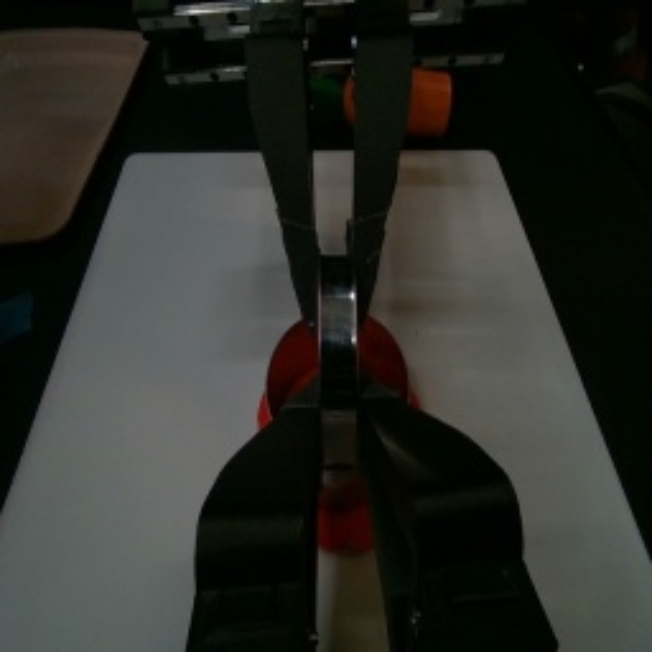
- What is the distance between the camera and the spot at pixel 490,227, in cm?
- 25.3 centimeters
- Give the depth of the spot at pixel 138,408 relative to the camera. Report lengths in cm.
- 19.0 centimeters
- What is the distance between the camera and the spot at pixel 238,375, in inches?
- 7.9 inches
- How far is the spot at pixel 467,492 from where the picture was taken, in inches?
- 2.9 inches
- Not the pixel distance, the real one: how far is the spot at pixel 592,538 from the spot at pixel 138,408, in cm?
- 20.6 centimeters
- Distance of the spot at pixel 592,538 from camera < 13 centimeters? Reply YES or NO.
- NO
